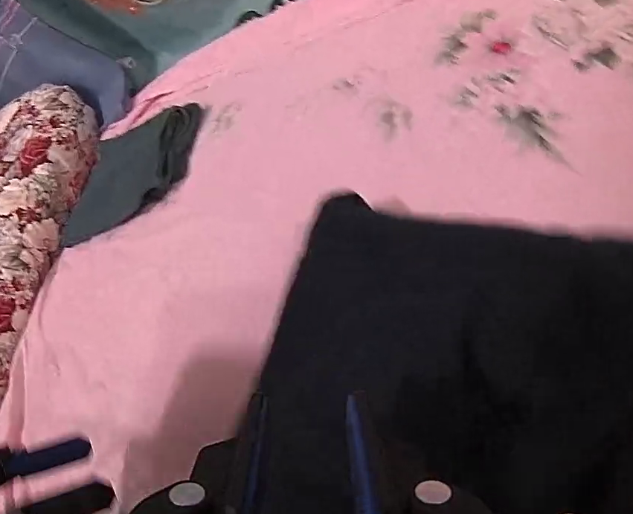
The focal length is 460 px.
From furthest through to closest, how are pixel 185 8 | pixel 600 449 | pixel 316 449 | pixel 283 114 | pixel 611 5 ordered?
pixel 185 8, pixel 283 114, pixel 611 5, pixel 316 449, pixel 600 449

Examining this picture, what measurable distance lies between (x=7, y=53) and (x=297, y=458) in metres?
0.953

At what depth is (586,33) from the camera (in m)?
0.252

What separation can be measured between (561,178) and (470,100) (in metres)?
0.096

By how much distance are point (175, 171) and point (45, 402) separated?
11.42 inches

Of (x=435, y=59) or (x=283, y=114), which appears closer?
(x=435, y=59)

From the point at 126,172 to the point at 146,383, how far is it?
0.301m

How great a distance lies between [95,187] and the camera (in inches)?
23.25

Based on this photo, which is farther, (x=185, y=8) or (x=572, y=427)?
(x=185, y=8)

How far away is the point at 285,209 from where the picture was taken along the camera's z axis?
1.121ft

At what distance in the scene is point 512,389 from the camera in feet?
0.489

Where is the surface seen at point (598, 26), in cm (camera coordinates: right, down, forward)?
(19.6, -16.6, 24.8)

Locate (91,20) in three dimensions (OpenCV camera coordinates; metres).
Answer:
(-0.384, -0.420, 0.654)

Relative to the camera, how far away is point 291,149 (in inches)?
14.98

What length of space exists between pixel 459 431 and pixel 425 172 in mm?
172

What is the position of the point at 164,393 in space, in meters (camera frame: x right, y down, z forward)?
(-0.108, 0.096, 0.303)

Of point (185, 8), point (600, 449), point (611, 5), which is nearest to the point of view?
point (600, 449)

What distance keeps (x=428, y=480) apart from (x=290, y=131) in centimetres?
35.6

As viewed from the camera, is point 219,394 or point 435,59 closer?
point 219,394

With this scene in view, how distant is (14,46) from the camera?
68.7 cm

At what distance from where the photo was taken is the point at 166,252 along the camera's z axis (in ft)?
1.366

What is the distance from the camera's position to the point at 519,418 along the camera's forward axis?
14.3 cm

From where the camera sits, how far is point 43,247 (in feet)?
2.126
